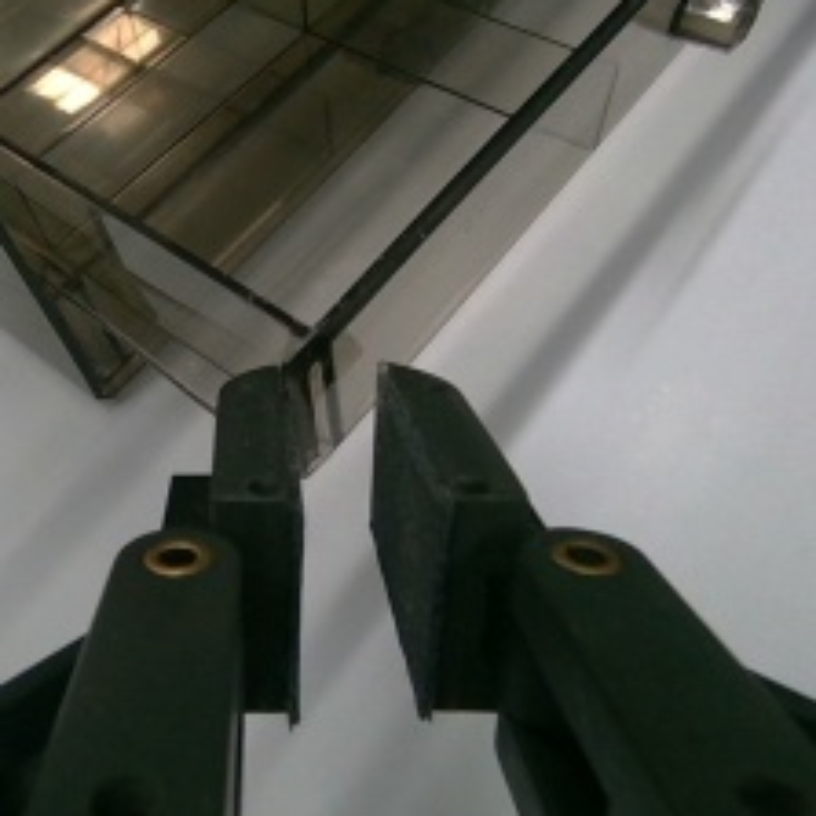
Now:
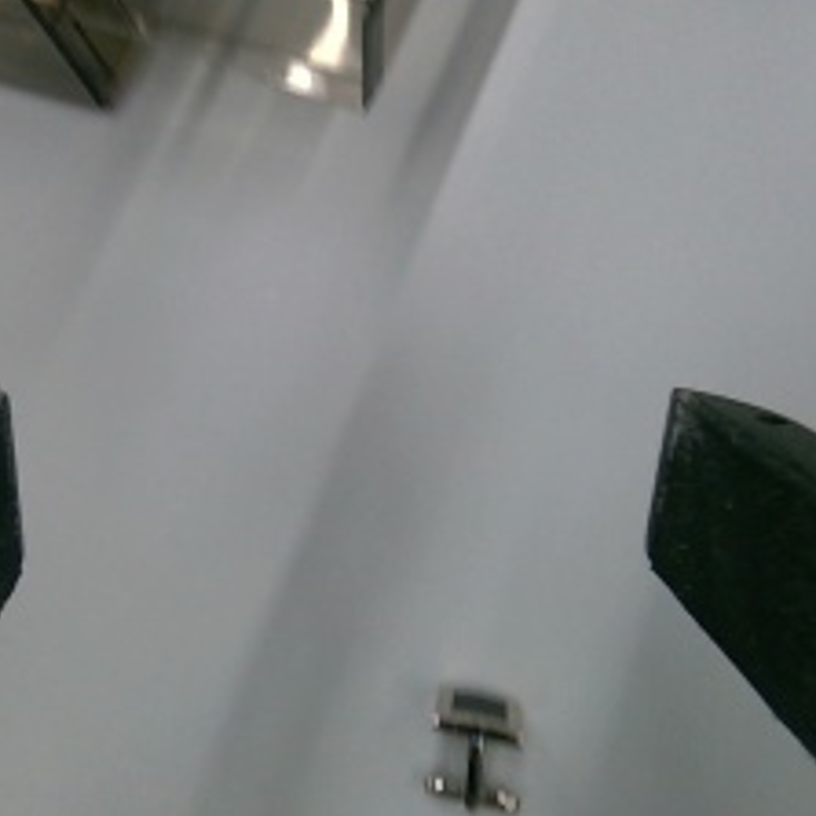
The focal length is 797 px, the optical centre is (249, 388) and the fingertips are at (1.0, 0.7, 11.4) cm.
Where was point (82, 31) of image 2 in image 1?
[92, 314]
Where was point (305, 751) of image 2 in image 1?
out of view
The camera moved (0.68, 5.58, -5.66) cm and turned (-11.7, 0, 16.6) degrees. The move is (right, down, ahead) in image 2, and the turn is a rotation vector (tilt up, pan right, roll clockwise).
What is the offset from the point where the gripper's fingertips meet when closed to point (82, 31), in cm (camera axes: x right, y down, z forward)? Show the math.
Match in image 1: (92, 314)
Lens distortion: small
Corrected for the turn = (92, 314) rotated by (11.7, 0, -16.6) degrees = (47, 197)
Shift in y = 197 - 31 = 166 px
Pixels from centre = 197 - 388 = -191 px
Depth = (focal length * move down - pixels from centre * move ahead) / shift = (797 * 5.58 - (-191) * (-5.66)) / 166 = (4447.26 - 1081.06) / 166 = 3366.2 / 166 = 20.3 cm
Right of the camera = (x - centre x) * depth / focal length = (82 - 249) * 20.3 / 797 = -4.3 cm
Down from the camera = (y - centre y) * depth / focal length = (31 - 388) * 20.3 / 797 = -9.1 cm
Offset = (right, down, depth) - fingertips = (-4.3, -9.1, 20.3) - (1.0, 0.7, 11.4) = (-5.3, -9.8, 8.9) cm
Between the fingers? no
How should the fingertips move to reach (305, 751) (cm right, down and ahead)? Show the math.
Match in image 1: out of view, so can't triangulate
Depth ~ 16.6 cm
Right of the camera = (x - centre x) * depth / focal length = (305 - 249) * 16.6 / 797 = 1.2 cm
Down from the camera = (y - centre y) * depth / focal length = (751 - 388) * 16.6 / 797 = 7.6 cm
Offset = (right, down, depth) - fingertips = (1.2, 7.6, 16.6) - (1.0, 0.7, 11.4) = (0.2, 6.9, 5.2) cm
Between the fingers? no
